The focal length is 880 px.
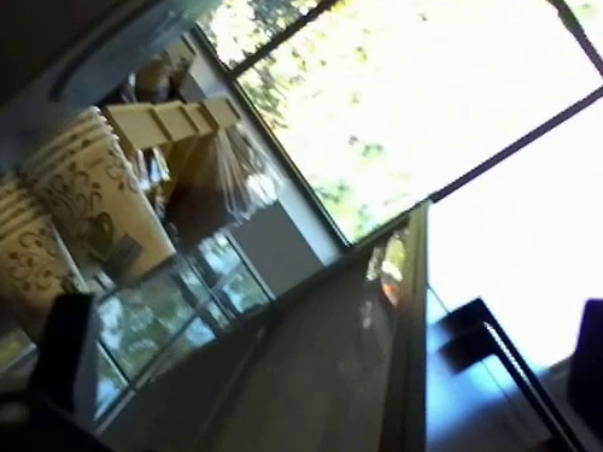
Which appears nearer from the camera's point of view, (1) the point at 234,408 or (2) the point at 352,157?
(1) the point at 234,408

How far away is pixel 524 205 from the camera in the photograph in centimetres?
415.0

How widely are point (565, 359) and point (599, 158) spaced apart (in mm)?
889

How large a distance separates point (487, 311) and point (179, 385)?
0.412 metres

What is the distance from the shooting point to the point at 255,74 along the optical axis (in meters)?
4.398

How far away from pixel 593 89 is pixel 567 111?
0.135m

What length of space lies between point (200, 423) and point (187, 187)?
1.477 ft

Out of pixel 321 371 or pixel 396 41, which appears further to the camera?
pixel 396 41

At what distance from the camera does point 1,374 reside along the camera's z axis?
846mm

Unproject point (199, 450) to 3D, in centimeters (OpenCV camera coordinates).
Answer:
(-13.0, 28.6, 111.7)

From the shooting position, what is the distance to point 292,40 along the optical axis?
170.11 inches

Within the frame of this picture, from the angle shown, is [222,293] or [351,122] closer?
[222,293]

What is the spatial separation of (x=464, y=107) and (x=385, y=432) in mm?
3616

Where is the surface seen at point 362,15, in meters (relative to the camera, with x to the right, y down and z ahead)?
(0.272, -0.985, 4.224)

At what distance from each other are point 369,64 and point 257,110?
584 millimetres

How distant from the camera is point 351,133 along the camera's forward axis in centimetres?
432.8

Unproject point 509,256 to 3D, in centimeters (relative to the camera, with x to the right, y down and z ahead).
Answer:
(92.1, 13.7, 418.7)

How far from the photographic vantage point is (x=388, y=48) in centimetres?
422.5

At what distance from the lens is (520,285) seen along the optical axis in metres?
4.184

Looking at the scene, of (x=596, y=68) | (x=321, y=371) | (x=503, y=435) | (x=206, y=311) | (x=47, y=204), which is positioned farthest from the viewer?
(x=596, y=68)

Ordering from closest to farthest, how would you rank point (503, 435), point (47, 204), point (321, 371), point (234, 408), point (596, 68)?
point (47, 204)
point (503, 435)
point (321, 371)
point (234, 408)
point (596, 68)

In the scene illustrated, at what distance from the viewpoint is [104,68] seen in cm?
33.3

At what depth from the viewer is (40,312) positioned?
75.6 centimetres
